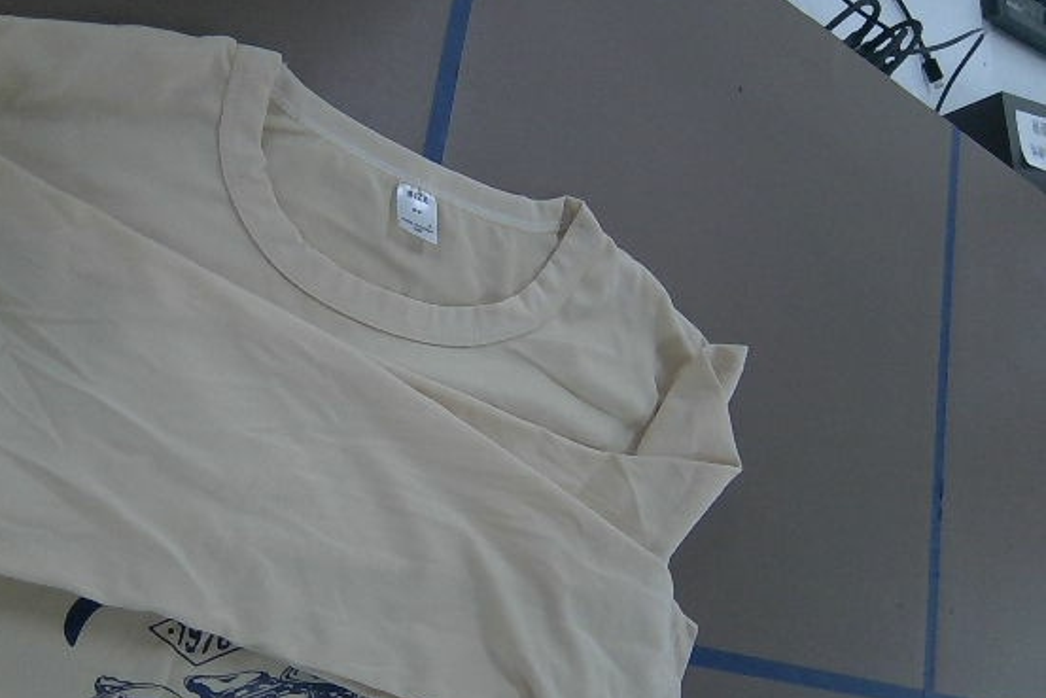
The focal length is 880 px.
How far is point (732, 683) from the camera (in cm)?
45.4
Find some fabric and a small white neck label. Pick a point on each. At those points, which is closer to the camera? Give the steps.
Fabric: pixel (161, 369), depth ≈ 31.3 cm
Small white neck label: pixel (413, 201), depth ≈ 38.3 cm
Comparison: 31.3 < 38.3
Closer to the camera: fabric
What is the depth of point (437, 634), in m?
0.355
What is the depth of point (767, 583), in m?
0.476
